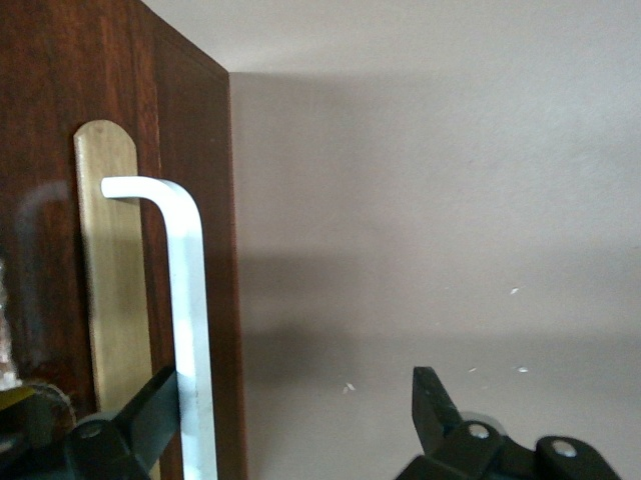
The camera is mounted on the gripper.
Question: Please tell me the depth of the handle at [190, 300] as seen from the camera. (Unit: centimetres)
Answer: Approximately 13.4 centimetres.

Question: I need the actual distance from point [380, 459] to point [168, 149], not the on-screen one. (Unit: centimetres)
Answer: Around 26.0 centimetres.

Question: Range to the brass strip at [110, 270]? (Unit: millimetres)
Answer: Looks like 144 millimetres.

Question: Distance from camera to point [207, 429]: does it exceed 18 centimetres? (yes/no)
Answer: no

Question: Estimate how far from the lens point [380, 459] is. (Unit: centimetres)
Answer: Somewhere near 28.9 centimetres.

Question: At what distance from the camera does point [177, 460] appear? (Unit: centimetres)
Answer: The camera is 16.1 centimetres from point [177, 460].

